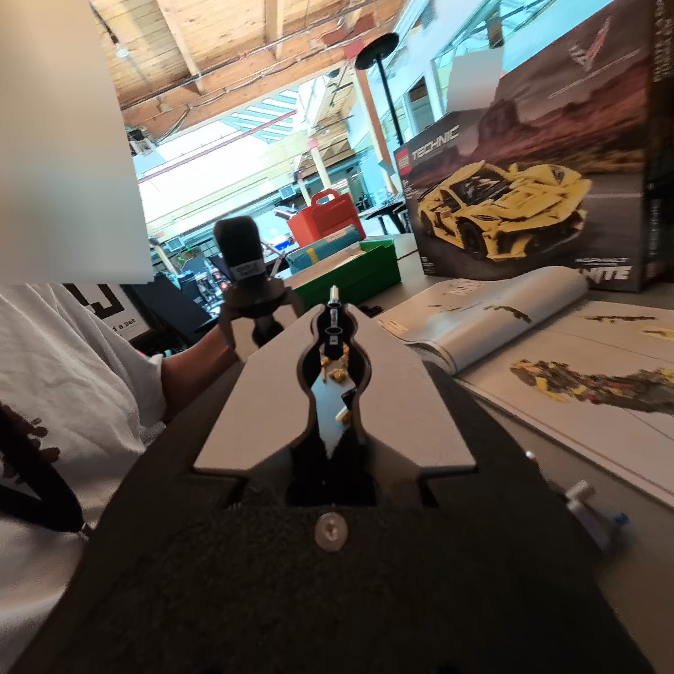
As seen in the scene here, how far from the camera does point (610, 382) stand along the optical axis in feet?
0.75

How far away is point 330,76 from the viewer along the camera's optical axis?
4.91m

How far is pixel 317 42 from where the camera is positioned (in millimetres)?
4207

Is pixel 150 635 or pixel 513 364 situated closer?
pixel 150 635

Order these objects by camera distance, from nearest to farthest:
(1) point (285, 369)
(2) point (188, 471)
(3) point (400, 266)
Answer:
(2) point (188, 471), (1) point (285, 369), (3) point (400, 266)

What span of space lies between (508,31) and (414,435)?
619.2 centimetres

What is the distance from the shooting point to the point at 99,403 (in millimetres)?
297

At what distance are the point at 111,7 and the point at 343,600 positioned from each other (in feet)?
15.61

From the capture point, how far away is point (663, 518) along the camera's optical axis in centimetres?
15.0

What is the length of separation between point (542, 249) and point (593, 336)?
0.15 meters

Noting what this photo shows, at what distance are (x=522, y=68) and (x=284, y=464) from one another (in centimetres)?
45.4

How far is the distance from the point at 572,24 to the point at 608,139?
189.15 inches

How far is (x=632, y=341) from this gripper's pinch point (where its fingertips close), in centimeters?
28.5

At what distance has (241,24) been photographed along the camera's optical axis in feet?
11.83

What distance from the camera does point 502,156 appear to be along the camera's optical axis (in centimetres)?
36.8

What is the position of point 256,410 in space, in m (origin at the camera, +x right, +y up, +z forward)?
(-0.022, -0.020, 0.078)

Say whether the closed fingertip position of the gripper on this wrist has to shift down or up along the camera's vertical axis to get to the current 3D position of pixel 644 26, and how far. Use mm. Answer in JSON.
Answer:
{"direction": "up", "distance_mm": 231}

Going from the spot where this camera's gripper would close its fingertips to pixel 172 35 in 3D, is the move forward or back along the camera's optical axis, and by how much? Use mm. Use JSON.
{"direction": "forward", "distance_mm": 3159}

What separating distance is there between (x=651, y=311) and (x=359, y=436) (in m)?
0.36

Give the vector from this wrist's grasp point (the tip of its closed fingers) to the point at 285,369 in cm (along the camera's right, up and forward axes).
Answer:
(-1.6, -2.6, -6.1)

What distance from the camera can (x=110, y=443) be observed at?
290 mm

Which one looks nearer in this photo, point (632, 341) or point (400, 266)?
point (632, 341)

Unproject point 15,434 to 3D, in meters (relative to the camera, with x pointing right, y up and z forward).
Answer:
(-0.241, -0.073, 0.212)

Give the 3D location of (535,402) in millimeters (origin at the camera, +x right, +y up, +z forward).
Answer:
(168, -56, 240)

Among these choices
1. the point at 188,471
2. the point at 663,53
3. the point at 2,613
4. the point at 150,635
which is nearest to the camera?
the point at 150,635

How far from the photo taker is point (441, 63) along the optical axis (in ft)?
15.44
